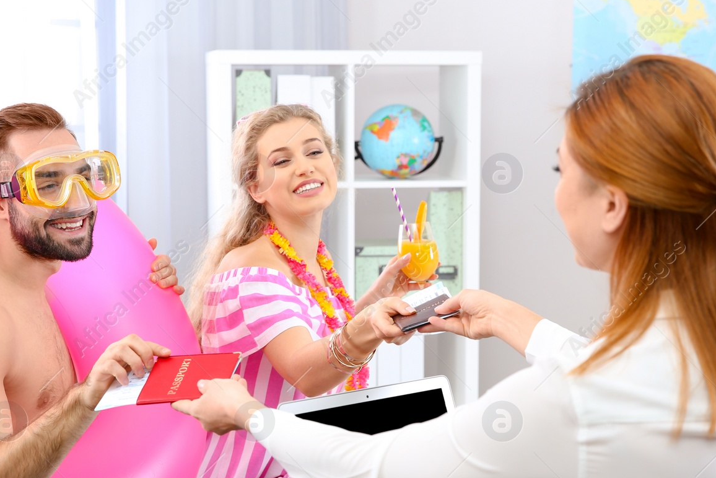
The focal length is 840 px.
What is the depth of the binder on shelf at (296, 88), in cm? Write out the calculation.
Opposite edges: (276, 90), (311, 90)
True span ≈ 11.9 cm
Span in pixels = 311 − 276 = 35 px
Distance = focal length × true span ÷ span in pixels = 840 × 11.9 ÷ 35 = 285.6 cm
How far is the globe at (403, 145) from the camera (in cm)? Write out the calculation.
Opposite edges: (356, 141), (438, 141)
True span ≈ 29.4 cm
Span in pixels = 438 − 356 = 82 px
Distance = focal length × true span ÷ span in pixels = 840 × 29.4 ÷ 82 = 301.2 cm
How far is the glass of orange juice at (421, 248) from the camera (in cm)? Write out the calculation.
Opposite edges: (412, 223), (423, 281)
True span ≈ 13.4 cm
Span in pixels = √((423 − 412)² + (281 − 223)²) = 59 px
Distance = focal length × true span ÷ span in pixels = 840 × 13.4 ÷ 59 = 190.8 cm
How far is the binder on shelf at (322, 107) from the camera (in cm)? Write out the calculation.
Opposite edges: (333, 76), (334, 138)
True span ≈ 21.5 cm
Span in pixels = √((334 − 333)² + (138 − 76)²) = 62 px
Distance = focal length × true span ÷ span in pixels = 840 × 21.5 ÷ 62 = 291.3 cm
